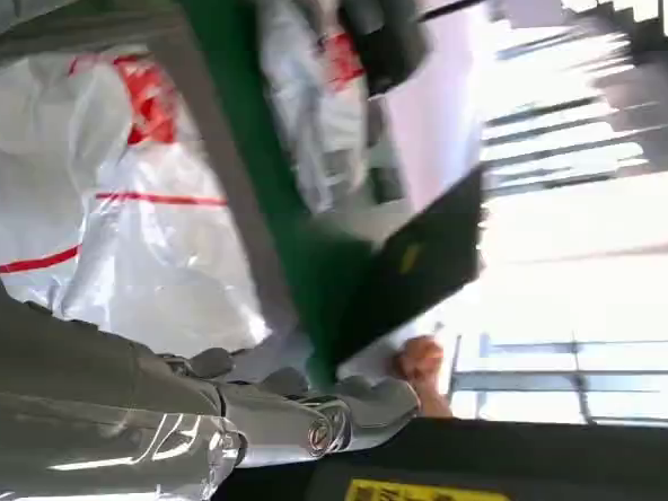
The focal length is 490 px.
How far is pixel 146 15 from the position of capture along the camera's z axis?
10.92 inches

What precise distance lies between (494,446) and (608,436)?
60mm

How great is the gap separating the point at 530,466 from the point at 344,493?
0.108 metres

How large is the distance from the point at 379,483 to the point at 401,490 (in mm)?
14

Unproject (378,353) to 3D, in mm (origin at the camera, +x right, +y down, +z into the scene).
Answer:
(62, 147, 706)

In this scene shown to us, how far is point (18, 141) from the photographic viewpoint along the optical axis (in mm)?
204

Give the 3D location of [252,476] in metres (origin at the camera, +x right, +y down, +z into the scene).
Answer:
(-0.057, 0.156, 0.331)

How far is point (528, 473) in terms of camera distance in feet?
0.909

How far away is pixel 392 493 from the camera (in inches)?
11.40

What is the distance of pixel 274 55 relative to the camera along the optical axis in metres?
0.392

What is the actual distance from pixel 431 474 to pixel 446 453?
17 mm

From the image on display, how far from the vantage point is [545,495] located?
0.263m

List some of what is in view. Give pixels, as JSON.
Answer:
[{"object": "parcel", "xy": [129, 216]}]

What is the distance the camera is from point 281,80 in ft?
1.329

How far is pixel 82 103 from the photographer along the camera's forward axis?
0.761ft
